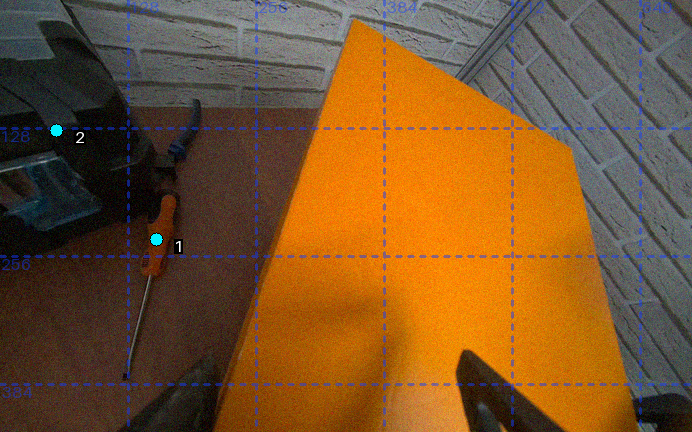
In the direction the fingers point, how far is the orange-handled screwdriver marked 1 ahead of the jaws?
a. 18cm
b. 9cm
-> a
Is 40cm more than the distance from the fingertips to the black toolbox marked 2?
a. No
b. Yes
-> b
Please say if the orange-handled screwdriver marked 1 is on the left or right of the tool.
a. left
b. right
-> a
